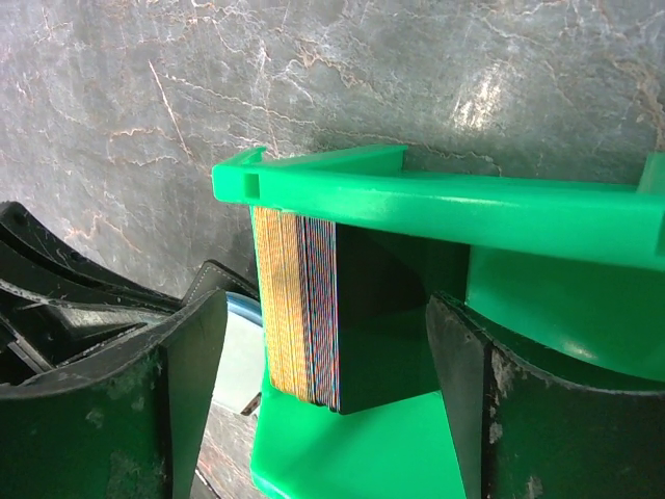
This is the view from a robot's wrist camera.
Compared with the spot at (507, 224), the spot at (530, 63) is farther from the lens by 2.2 inches.
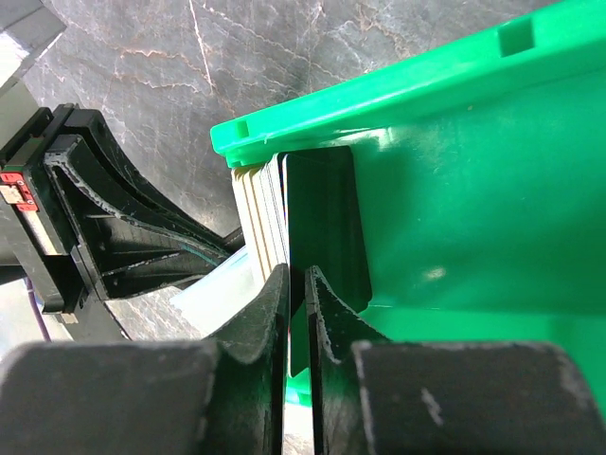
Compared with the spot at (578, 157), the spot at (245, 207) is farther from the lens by 1.5 inches.
